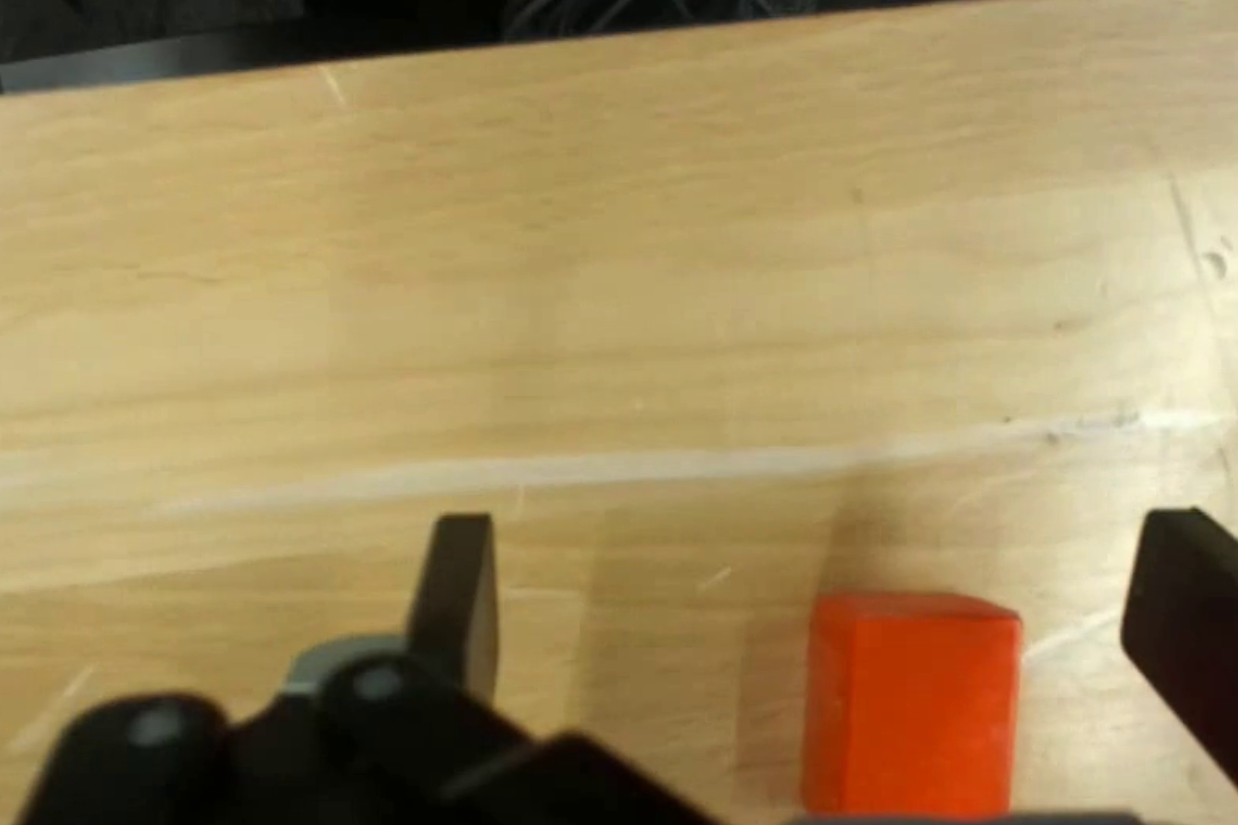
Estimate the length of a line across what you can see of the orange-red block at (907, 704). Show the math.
Actual span ≈ 3.2 cm
Endpoints: (807, 700), (1017, 710)
Span in the image = √((1017 − 807)² + (710 − 700)²) = 210 px
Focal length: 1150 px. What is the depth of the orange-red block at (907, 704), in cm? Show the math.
Distance = focal length × actual span ÷ span in the image = 1150 × 3.2 ÷ 210 = 17.5 cm
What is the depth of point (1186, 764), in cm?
20.3
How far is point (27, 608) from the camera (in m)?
0.178
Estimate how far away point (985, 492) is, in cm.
19.5
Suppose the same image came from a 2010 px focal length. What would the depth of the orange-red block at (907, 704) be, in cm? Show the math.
Distance = focal length × actual span ÷ span in the image = 2010 × 3.2 ÷ 210 = 30.6 cm
